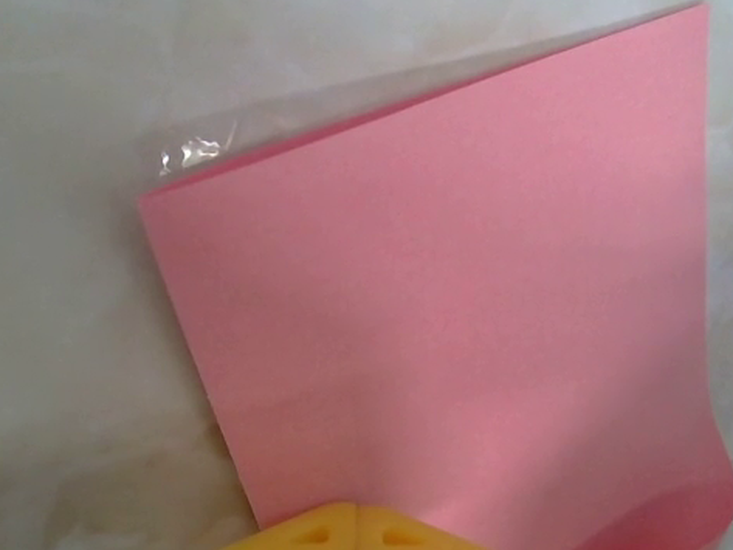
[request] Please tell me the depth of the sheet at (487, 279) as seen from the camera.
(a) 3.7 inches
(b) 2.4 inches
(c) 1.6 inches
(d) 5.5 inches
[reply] (a)
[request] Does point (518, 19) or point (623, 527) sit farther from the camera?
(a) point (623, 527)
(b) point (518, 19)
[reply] (a)
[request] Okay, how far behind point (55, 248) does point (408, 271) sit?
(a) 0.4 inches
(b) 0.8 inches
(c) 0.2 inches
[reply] (b)
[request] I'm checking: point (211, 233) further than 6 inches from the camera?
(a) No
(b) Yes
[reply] (a)
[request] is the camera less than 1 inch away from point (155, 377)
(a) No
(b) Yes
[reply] (a)
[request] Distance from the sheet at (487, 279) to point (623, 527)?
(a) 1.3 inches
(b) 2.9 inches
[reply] (b)
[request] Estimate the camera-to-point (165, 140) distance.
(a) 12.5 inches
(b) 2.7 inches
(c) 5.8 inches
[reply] (b)
